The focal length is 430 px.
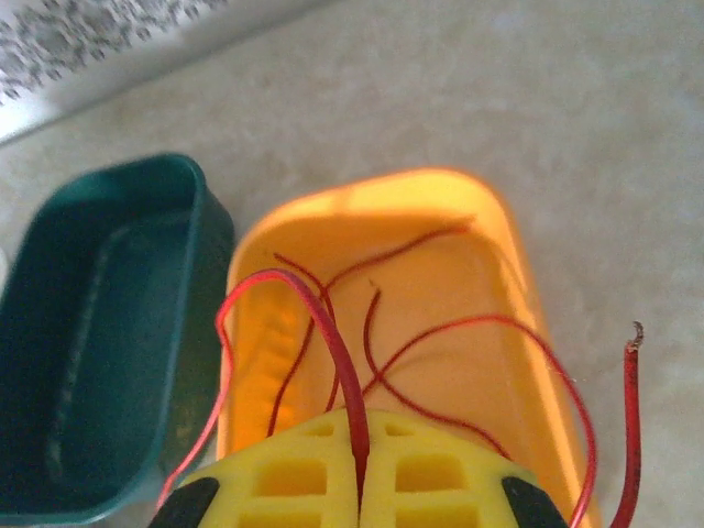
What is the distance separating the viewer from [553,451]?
0.649ft

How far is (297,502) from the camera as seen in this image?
0.192ft

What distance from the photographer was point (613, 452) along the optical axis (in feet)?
0.72

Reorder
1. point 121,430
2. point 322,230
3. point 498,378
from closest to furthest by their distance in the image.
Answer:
1. point 498,378
2. point 322,230
3. point 121,430

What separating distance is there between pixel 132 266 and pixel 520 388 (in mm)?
322

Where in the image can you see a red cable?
(327,322)

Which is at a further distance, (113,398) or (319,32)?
(319,32)

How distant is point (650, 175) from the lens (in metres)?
0.27

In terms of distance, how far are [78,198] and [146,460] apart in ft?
0.78

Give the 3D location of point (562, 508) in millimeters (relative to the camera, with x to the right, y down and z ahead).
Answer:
(91, 104, 185)

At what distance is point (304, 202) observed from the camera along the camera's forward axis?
265 mm

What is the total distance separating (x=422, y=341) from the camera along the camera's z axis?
10.60 inches

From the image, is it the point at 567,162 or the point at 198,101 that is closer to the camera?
the point at 567,162

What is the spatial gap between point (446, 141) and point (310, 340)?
182 mm

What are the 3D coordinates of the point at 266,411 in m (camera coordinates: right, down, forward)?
(-0.050, 0.083, 0.251)

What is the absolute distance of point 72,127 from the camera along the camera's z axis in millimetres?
504

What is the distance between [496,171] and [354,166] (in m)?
0.11

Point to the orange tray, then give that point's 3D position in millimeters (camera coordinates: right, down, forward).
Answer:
(495,219), at (78, -27, 234)

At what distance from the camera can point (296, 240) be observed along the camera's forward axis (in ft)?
0.93
